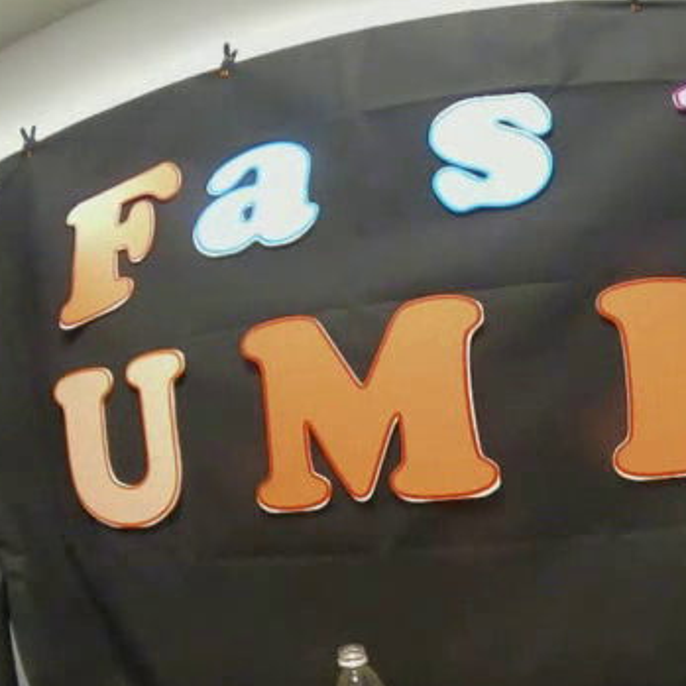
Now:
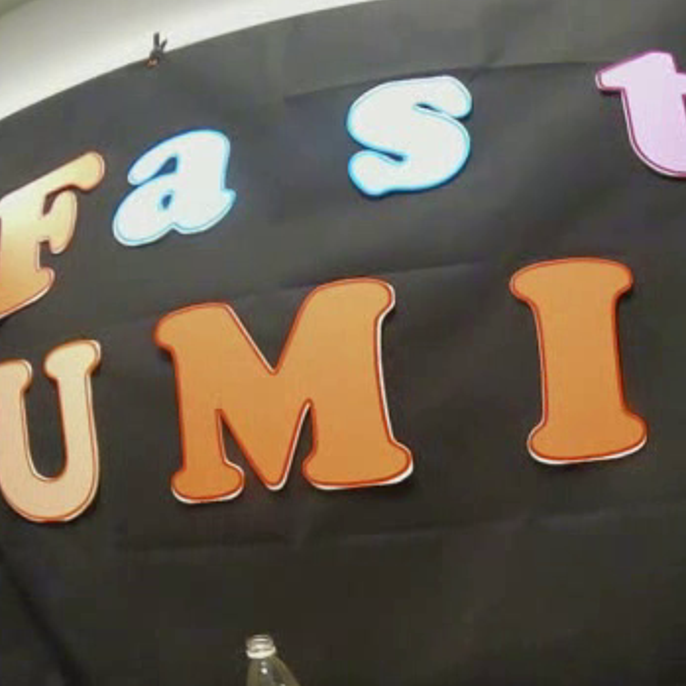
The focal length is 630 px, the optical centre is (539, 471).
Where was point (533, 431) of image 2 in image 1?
[618, 447]
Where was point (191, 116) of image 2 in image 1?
[269, 128]
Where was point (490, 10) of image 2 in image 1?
[564, 26]
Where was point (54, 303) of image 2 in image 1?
[133, 312]
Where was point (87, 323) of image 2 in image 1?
[169, 332]
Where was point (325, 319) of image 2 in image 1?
[413, 334]
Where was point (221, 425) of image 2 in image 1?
[308, 437]
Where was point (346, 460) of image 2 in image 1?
[434, 474]
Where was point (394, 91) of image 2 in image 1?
[474, 107]
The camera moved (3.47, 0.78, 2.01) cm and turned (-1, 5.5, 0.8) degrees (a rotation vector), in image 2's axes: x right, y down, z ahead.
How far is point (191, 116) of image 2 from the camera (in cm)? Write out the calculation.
Same point in image 1: (269, 128)
Lens distortion: too large to triangulate
Estimated depth: about 79.9 cm
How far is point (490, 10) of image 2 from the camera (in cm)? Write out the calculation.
Same point in image 1: (564, 26)
Lens distortion: too large to triangulate
Estimated depth: about 83.2 cm
